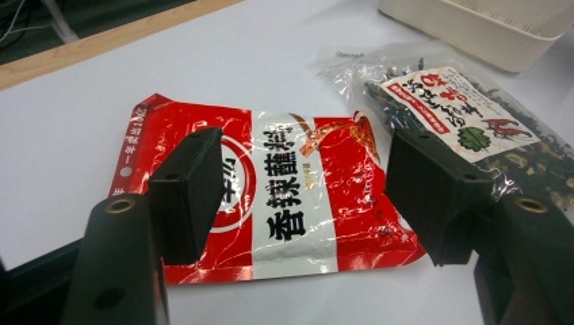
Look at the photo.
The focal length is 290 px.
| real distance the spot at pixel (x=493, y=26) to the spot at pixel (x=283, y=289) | 15 inches |
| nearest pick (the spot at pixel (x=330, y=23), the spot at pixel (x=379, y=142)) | the spot at pixel (x=379, y=142) |
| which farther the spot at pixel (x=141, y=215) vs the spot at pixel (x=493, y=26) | the spot at pixel (x=493, y=26) |
